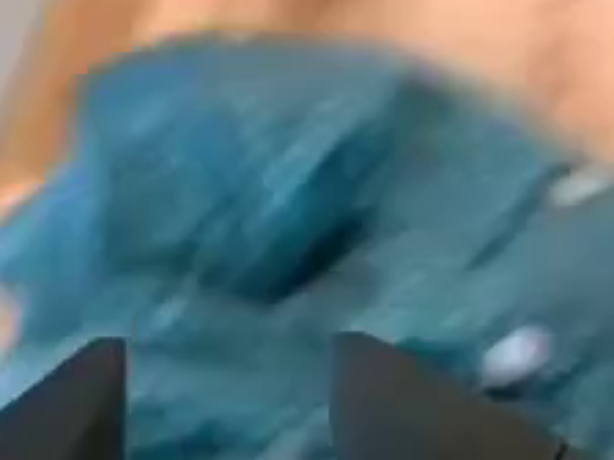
From the camera, how far is the surface at (322, 113), in centimeters? Tell me briefly.
About 28.0cm from the camera.
What margin of depth does the surface at (269, 72) have over the surface at (549, 368), in centimeters? Tell me briefly.
3.8cm behind.
What's the depth of the surface at (201, 78) in this frame, in centimeters? Answer in a sentence.
It's about 29.1cm away.
What distance is there between the surface at (201, 78) and the surface at (322, 113), in centimeters? Answer in a sentence.
My estimate is 4.3cm.
